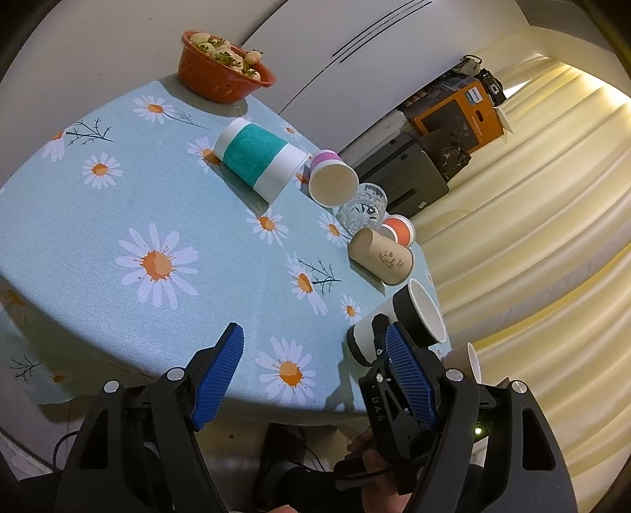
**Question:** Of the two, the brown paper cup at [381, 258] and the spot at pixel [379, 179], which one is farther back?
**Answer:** the spot at pixel [379, 179]

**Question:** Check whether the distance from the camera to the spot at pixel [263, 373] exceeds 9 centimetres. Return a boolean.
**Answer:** true

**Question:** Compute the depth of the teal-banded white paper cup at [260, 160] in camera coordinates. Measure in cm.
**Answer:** 22.5 centimetres

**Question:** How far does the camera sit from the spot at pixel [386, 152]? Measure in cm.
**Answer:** 128.5 centimetres

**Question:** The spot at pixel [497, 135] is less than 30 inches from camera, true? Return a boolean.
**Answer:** false

